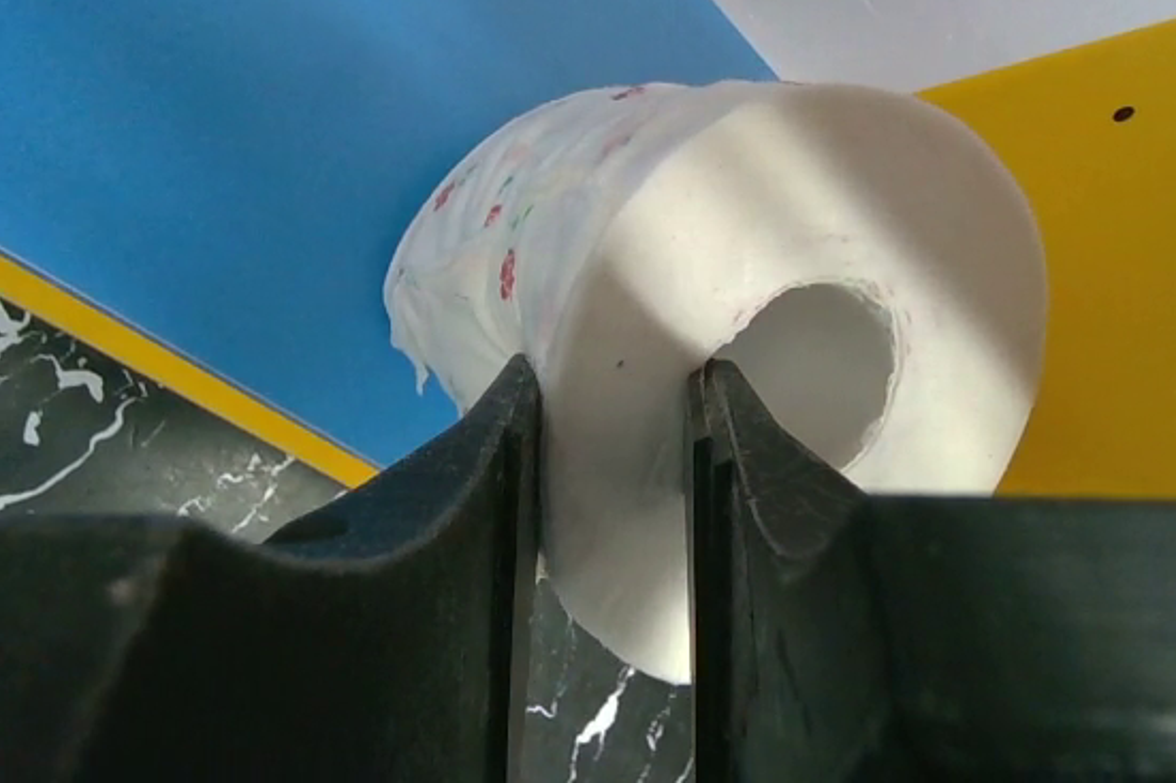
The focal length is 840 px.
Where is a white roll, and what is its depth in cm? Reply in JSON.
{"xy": [829, 237], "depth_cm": 14.1}
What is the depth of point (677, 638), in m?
0.145
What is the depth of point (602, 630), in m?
0.139
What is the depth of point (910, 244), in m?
0.149
